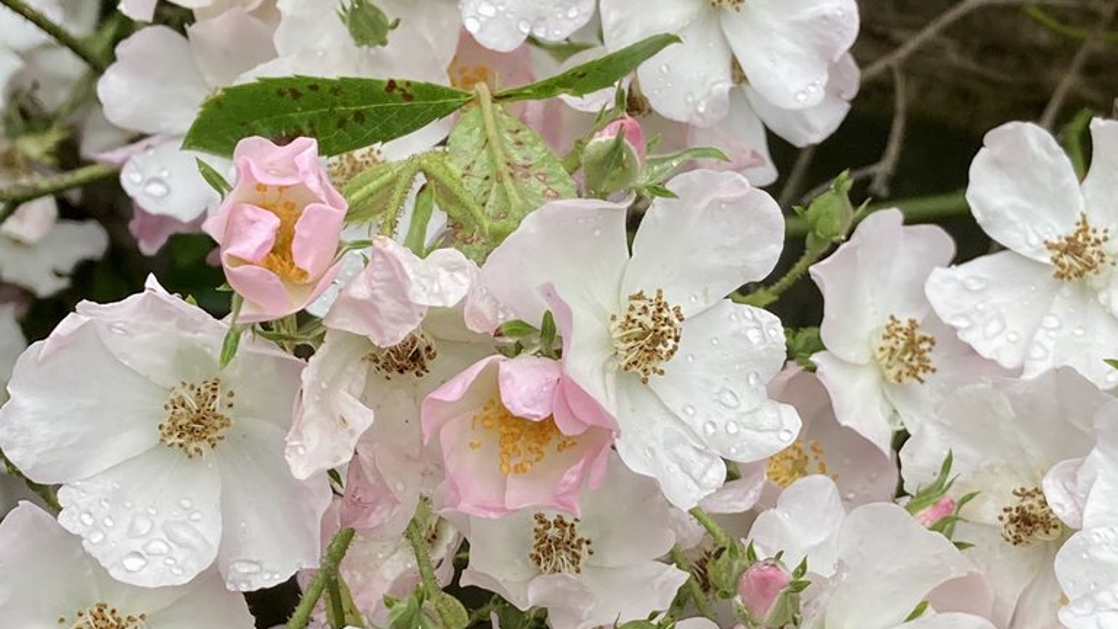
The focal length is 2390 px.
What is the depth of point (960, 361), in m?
0.44
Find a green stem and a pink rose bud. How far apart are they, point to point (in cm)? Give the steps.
Green stem: at (440, 599), depth: about 35.2 cm
Pink rose bud: at (278, 226), depth: about 32.4 cm
Gap across the image: about 5.4 cm
Depth gap = 35.2 - 32.4 = 2.8 cm
Straight-line distance = sqrt(gap across the image^2 + depth gap^2) = sqrt(5.4^2 + 2.8^2) = 6.1 cm
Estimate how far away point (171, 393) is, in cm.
35.7
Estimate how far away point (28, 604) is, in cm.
36.8
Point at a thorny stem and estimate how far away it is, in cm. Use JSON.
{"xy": [309, 599], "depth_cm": 35.9}
